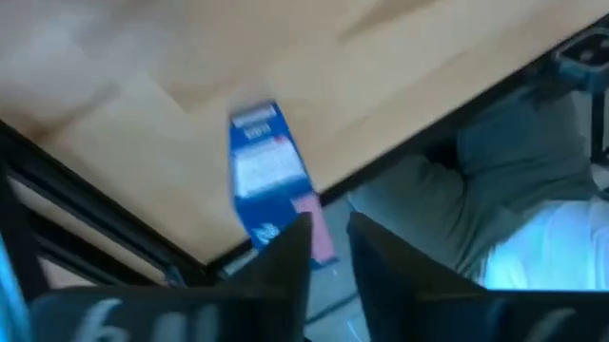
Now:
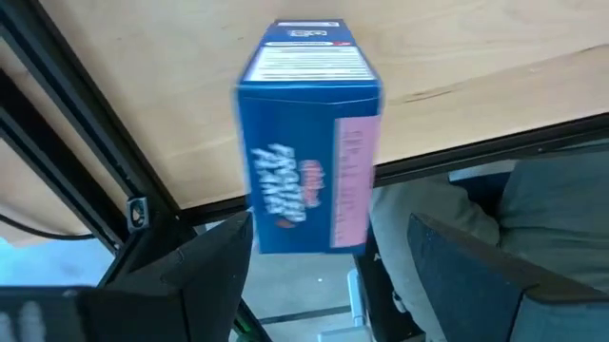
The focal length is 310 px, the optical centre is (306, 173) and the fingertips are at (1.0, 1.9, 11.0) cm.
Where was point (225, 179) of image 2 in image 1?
[228, 228]
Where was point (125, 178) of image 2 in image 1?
[153, 257]
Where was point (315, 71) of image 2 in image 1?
[272, 179]
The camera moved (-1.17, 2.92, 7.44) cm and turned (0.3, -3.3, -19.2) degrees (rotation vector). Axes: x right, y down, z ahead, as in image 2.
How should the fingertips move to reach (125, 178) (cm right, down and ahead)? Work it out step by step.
In image 1: (153, 257)
Lens distortion: small
Corrected for the turn = (153, 257) rotated by (-0.3, 3.3, 19.2) degrees = (156, 206)
Disparity in x = 156 - 125 = 31 px
Pixels from centre = 156 - 306 = -150 px
Depth = (focal length · move right - pixels from centre · move ahead) / disparity = (310 · (-1.17) - (-150) · 7.44) / 31 = (-362.7 - (-1116)) / 31 = 753.3 / 31 = 24.3 cm
Right of the camera ≈ -14.3 cm
Down from the camera ≈ 0.4 cm
Offset = (right, down, depth) - fingertips = (-14.3, 0.4, 24.3) - (1.0, 1.9, 11.0) = (-15.3, -1.5, 13.3) cm
Between the fingers? no
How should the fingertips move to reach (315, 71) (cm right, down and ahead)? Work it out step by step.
In image 1: (272, 179)
Lens distortion: small
Corrected for the turn = (272, 179) rotated by (-0.3, 3.3, 19.2) degrees = (289, 172)
Disparity in y = 172 - 71 = 101 px
Pixels from centre = 172 - 173 = -1 px
Depth = (focal length · move down - pixels from centre · move ahead) / disparity = (310 · 2.92 - (-1) · 7.44) / 101 = (905.2 - (-7.44)) / 101 = 912.64 / 101 = 9.0 cm
Right of the camera = (x - centre x) · depth / focal length = (315 - 306) · 9.0 / 310 = 0.3 cm
Down from the camera = (y - centre y) · depth / focal length = (71 - 173) · 9.0 / 310 = -3.0 cm
Offset = (right, down, depth) - fingertips = (0.3, -3.0, 9.0) - (1.0, 1.9, 11.0) = (-0.7, -4.9, -2.0) cm
Between the fingers? no
